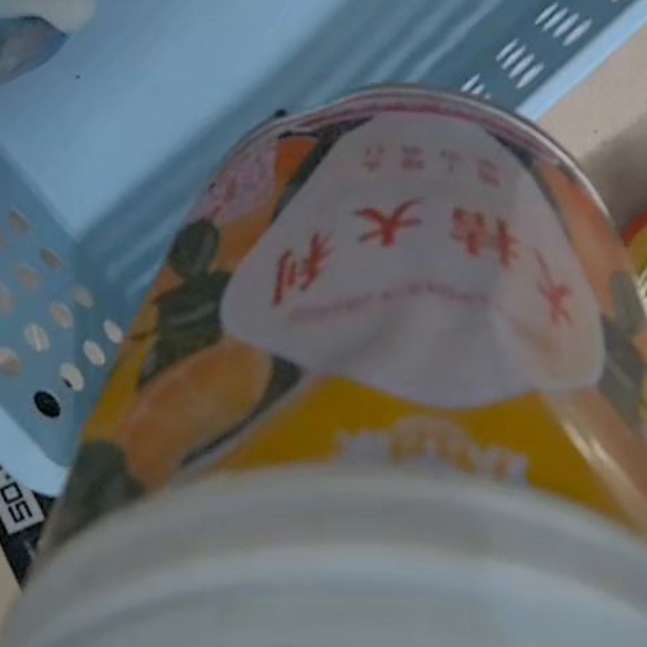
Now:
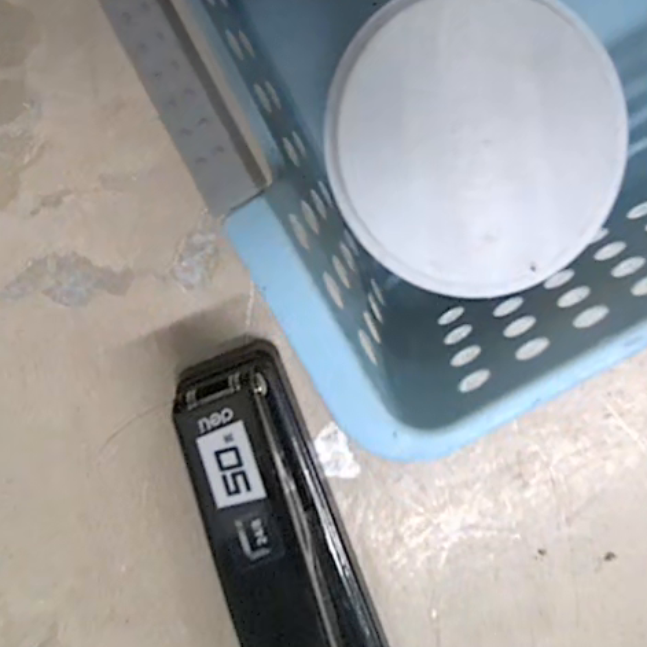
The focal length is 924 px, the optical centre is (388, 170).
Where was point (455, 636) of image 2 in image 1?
hidden
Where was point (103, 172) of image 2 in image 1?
out of view
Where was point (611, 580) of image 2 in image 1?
hidden
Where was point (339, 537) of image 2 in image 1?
hidden
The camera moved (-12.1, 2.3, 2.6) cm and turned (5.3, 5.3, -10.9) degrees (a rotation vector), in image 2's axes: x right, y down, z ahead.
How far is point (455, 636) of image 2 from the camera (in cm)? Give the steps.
Same point in image 1: hidden, so can't triangulate
Depth by eye ≈ 28.7 cm
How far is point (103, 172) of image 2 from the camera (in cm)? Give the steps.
Same point in image 1: out of view, so can't triangulate
Depth by eye ≈ 27.3 cm
